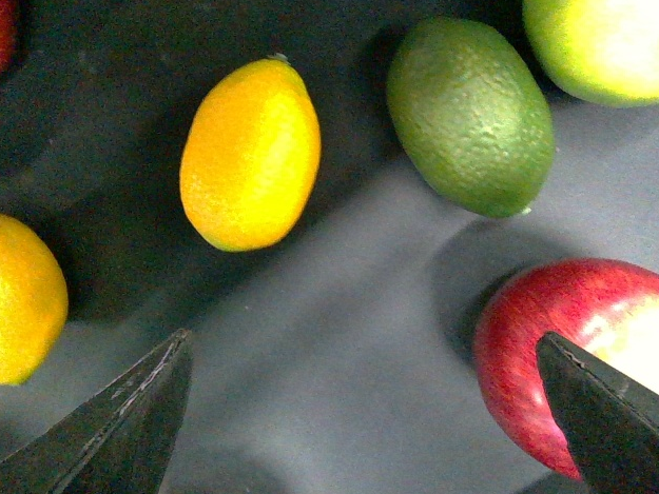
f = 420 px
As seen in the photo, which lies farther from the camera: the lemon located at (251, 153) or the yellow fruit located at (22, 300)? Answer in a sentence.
The yellow fruit lies farther out.
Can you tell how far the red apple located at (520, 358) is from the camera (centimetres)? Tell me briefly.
15.6 centimeters from the camera.
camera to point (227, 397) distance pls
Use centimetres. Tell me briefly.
Around 23.2 centimeters.
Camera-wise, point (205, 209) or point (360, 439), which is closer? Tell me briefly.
Point (205, 209).
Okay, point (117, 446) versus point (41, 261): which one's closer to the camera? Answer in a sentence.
Point (117, 446) is closer to the camera.
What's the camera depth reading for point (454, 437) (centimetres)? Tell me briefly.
Maybe 21.4 centimeters.
